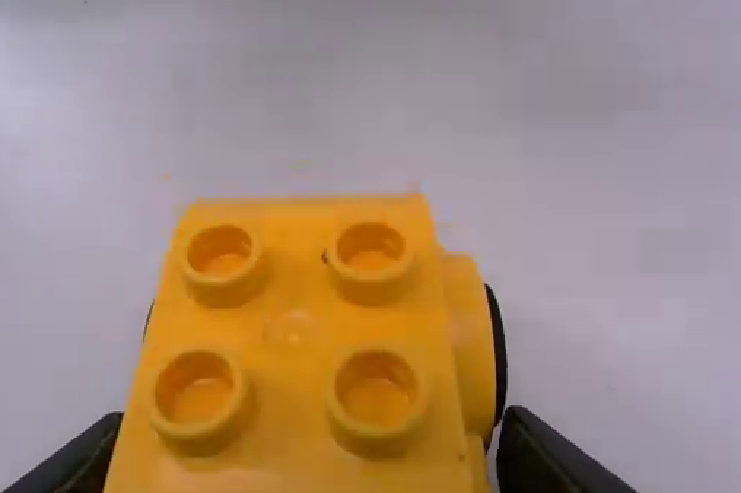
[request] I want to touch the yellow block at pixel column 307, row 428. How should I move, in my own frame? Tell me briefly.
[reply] 0.1 cm to the left, 3.2 cm up and 2.9 cm back.
